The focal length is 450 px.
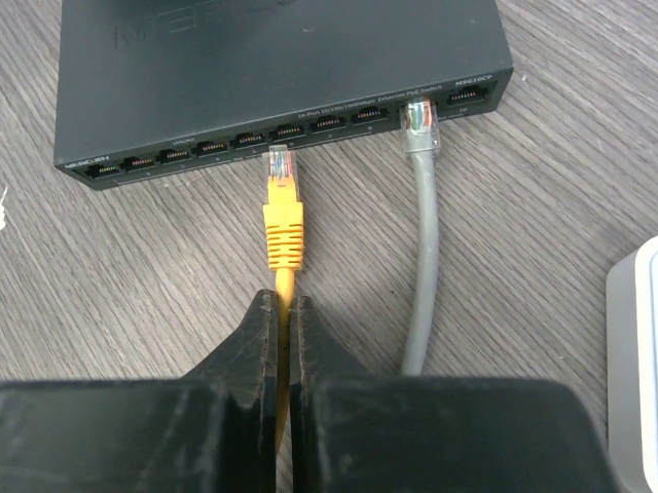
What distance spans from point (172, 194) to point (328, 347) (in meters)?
0.106

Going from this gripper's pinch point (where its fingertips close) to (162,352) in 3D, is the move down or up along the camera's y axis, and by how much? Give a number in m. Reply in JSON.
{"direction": "down", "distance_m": 0.018}

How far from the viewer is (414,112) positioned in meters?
0.147

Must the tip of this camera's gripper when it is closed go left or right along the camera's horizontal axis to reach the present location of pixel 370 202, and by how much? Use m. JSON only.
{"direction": "right", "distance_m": 0.029}

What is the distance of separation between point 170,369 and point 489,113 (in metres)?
0.145

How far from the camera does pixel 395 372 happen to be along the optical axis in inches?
5.63

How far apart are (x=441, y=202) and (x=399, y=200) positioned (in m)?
0.014

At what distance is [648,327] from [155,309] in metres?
0.150

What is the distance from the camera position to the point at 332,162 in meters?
0.165

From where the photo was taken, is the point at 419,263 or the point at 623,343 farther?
the point at 419,263

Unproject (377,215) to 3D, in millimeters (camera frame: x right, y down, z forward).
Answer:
(17, -11, 158)

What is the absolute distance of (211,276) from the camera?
0.160m

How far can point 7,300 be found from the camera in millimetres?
169

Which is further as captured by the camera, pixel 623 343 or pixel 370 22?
pixel 370 22

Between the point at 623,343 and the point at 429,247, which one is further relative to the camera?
the point at 429,247

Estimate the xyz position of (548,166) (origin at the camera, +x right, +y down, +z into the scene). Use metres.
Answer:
(0.073, -0.027, 0.154)

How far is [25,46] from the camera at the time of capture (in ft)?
0.667

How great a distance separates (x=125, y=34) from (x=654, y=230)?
195 mm

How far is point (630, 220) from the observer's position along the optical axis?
5.76 inches

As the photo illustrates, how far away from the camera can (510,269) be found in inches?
5.78

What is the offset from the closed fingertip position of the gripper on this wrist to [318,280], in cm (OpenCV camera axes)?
(1.1, -0.8, 0.6)

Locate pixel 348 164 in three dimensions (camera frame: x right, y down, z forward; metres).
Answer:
(0.007, -0.030, 0.164)

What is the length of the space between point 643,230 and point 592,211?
15 millimetres

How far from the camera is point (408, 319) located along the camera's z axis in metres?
0.147

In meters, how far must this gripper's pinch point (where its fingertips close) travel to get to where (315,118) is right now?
0.063
